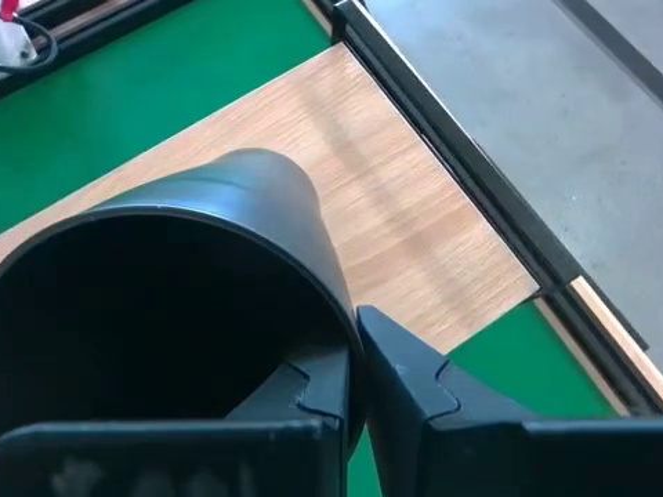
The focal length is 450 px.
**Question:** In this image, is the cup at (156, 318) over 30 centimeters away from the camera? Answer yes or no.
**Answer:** no

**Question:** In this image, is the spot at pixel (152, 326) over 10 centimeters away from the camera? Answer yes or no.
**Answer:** yes

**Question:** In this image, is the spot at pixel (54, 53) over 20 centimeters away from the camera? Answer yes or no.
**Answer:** yes

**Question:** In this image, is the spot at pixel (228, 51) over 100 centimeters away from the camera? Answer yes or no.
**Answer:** no

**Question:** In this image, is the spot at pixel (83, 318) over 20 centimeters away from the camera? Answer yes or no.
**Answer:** no

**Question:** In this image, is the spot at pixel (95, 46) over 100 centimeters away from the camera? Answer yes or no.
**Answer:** no

